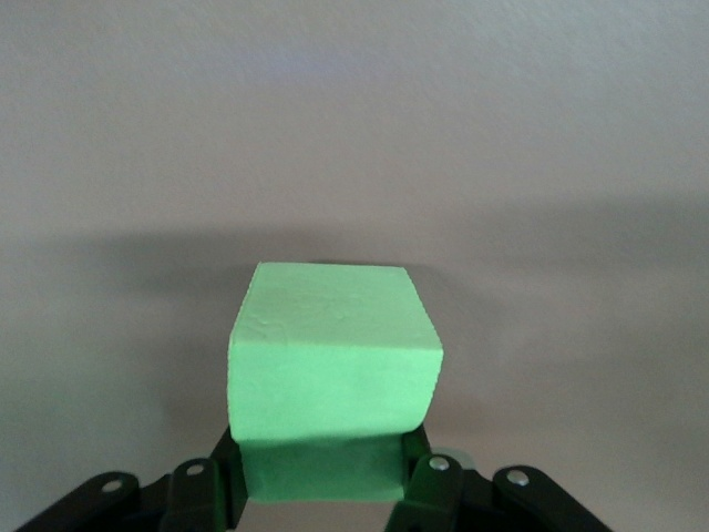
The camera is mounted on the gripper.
gripper opening for the green block at pixel 336,351	59 millimetres
